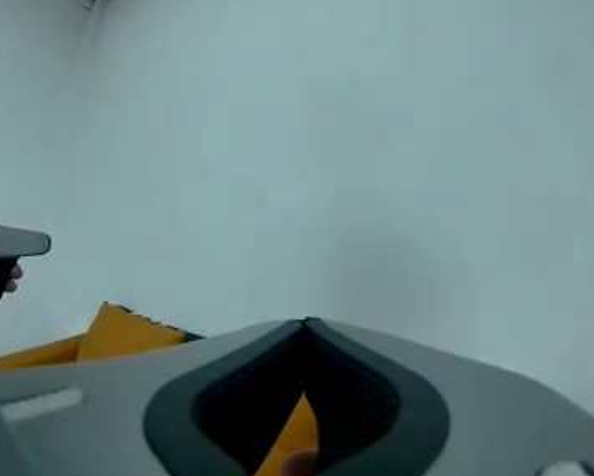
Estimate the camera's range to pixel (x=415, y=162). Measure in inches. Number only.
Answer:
20.4
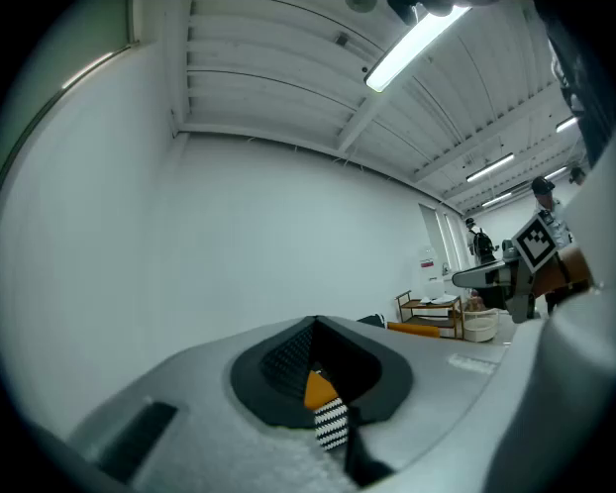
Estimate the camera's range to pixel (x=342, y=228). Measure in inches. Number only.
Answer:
63.7
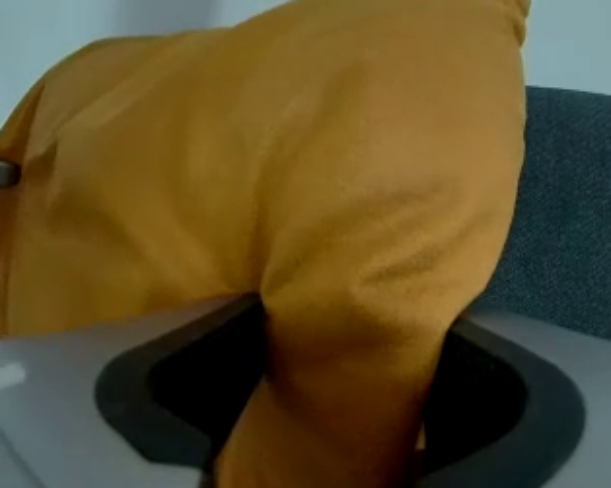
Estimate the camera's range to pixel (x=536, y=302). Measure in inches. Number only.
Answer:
8.9
